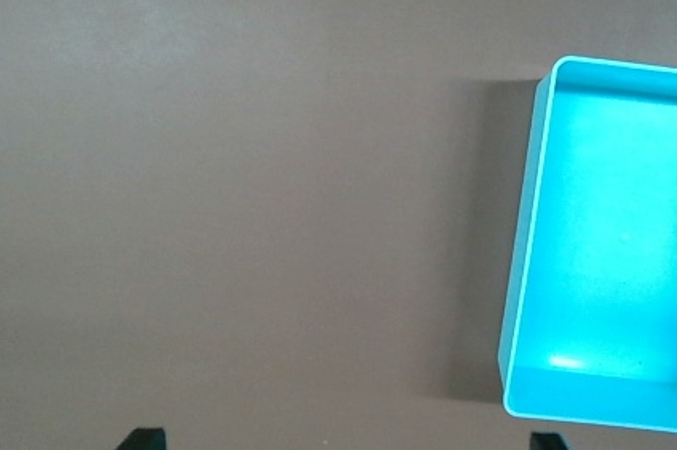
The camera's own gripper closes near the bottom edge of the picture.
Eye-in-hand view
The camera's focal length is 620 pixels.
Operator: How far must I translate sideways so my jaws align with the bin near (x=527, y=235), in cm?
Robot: Something like 13.3 centimeters to the right.
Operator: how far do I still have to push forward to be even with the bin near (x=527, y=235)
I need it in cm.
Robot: Close to 39.2 centimeters.
